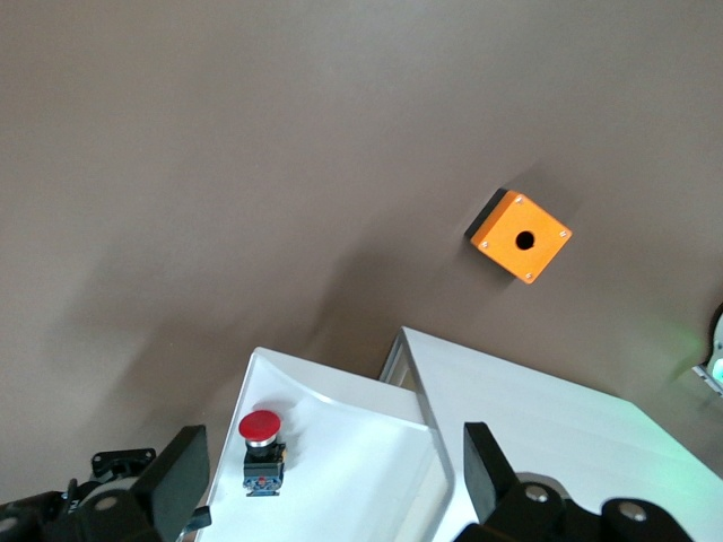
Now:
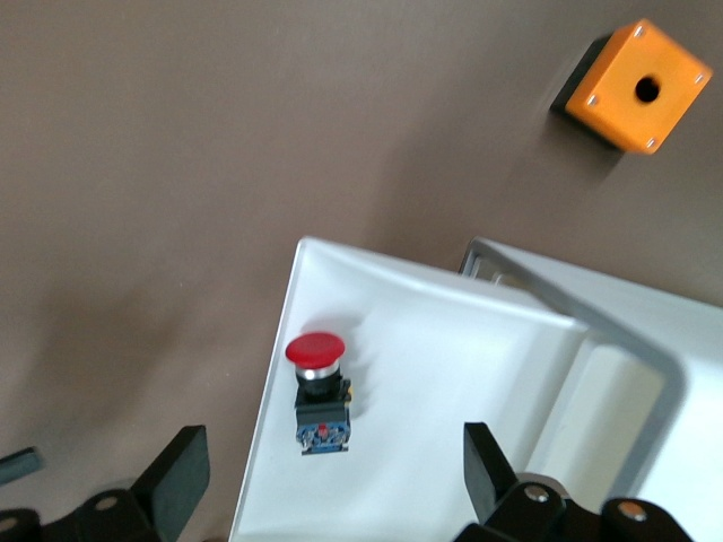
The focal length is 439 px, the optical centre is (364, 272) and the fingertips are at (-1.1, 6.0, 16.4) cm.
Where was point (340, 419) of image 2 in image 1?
[274, 474]
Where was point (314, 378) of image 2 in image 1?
[257, 446]
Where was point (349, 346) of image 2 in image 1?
[285, 421]
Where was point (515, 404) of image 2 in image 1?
[401, 471]
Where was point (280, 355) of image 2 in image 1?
[236, 425]
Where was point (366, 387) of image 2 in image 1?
[297, 449]
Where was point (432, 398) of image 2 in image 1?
[343, 460]
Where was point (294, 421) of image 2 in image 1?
[242, 473]
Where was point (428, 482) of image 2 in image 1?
[339, 517]
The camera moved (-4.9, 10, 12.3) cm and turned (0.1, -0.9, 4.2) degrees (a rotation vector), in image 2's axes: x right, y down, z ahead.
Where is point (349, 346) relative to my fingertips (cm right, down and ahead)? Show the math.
In image 1: (285, 421)
Lens distortion: small
Without the rotation = (285, 421) rotated by (-0.1, 0.9, -4.2) degrees = (303, 427)
Disparity in y = 427 - 346 = 81 px
Pixels from centre = 427 - 272 = 155 px
Depth = (focal length * move down - pixels from centre * move ahead) / disparity = (439 * 10 - 155 * 12.3) / 81 = (4390 - 1906.5) / 81 = 2483.5 / 81 = 30.7 cm
Right of the camera = (x - centre x) * depth / focal length = (349 - 364) * 30.7 / 439 = -1.0 cm
Down from the camera = (y - centre y) * depth / focal length = (346 - 272) * 30.7 / 439 = 5.2 cm
Offset = (right, down, depth) - fingertips = (-1.0, 5.2, 30.7) - (-1.1, 6.0, 16.4) = (0.1, -0.8, 14.3) cm
Would the fingertips close on that exact spot? no
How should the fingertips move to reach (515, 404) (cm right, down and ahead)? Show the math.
In image 1: (401, 471)
Lens distortion: small
Without the rotation = (401, 471) rotated by (-0.1, 0.9, -4.2) degrees = (423, 469)
Disparity in x = 423 - 515 = -92 px
Pixels from centre = 423 - 364 = 59 px
Depth = (focal length * move right - pixels from centre * move ahead) / disparity = (439 * (-4.9) - 59 * 12.3) / (-92) = (-2151.1 - 725.7) / (-92) = -2876.8 / (-92) = 31.3 cm
Right of the camera: about 10.9 cm
Down from the camera: about 9.5 cm
Offset = (right, down, depth) - fingertips = (10.9, 9.5, 31.3) - (-1.1, 6.0, 16.4) = (12.0, 3.5, 14.9) cm
Would the fingertips close on that exact spot? no
